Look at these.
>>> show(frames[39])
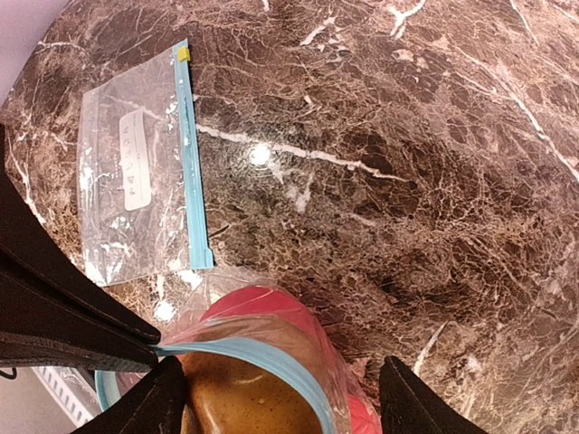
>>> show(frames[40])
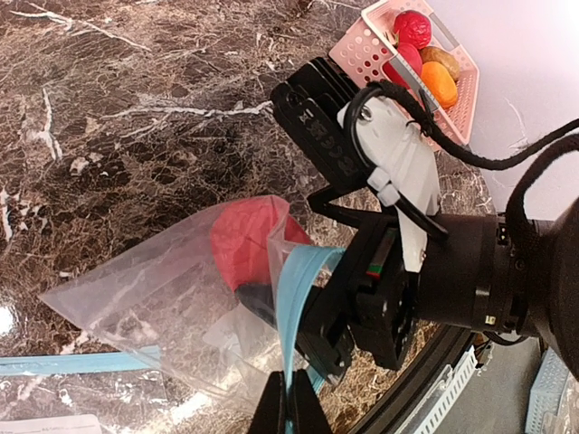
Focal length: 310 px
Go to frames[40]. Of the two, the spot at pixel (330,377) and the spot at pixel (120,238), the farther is the spot at pixel (120,238).
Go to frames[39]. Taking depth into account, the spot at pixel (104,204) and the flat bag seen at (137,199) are 3.8 centimeters apart.
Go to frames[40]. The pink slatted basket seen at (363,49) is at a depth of 33.3 centimeters.
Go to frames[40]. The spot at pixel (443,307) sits 12.5 centimeters from the camera.
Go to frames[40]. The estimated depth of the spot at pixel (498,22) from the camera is 41.8 centimeters.
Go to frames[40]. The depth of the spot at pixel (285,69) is 32.4 centimeters.
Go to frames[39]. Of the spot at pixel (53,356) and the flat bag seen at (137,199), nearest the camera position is the spot at pixel (53,356).
